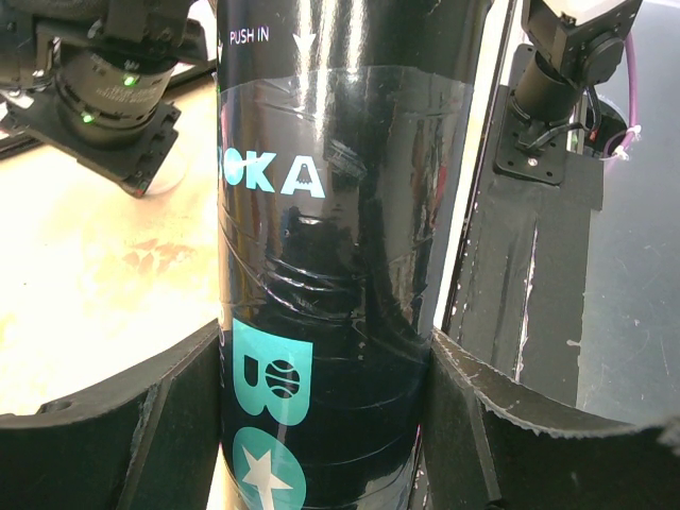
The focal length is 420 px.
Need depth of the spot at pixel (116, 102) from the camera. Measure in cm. The spot at pixel (116, 102) sits 23.7 cm from the camera.
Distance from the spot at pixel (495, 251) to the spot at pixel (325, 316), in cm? Taking depth into account, the spot at pixel (325, 316) and the spot at pixel (495, 251) are 33.1 cm apart.
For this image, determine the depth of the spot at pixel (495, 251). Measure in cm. Along the camera's viewing axis, the spot at pixel (495, 251) is 38.6 cm out.
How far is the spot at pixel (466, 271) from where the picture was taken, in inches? The range from the camera to the spot at pixel (466, 271) is 14.8 in.
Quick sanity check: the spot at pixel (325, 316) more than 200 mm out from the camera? no
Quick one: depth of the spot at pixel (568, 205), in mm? The distance between the lens and the spot at pixel (568, 205) is 410 mm.
